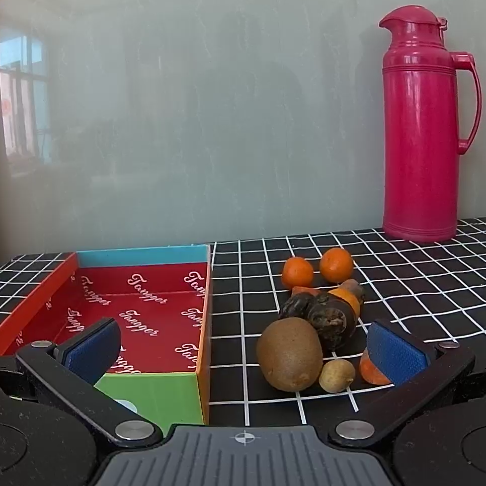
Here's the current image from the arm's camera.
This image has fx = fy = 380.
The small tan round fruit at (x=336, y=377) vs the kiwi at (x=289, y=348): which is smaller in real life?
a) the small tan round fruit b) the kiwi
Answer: a
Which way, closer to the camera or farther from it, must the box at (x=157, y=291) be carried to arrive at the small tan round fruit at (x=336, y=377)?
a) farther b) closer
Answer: b
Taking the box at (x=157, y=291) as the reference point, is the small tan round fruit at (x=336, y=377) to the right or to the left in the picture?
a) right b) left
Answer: a
